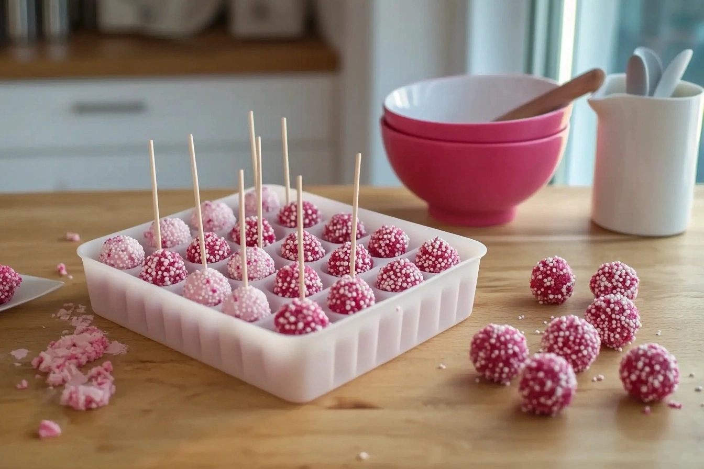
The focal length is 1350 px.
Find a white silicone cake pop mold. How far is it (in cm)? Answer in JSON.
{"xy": [261, 339], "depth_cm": 90.4}
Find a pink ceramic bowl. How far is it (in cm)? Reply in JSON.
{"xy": [472, 108], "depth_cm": 128.6}
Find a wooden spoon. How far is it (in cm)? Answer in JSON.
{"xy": [558, 96], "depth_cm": 117.0}
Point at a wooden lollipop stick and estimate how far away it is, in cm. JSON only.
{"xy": [198, 201], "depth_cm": 96.9}
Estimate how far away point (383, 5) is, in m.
1.661
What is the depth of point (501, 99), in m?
1.278
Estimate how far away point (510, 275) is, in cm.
109.9
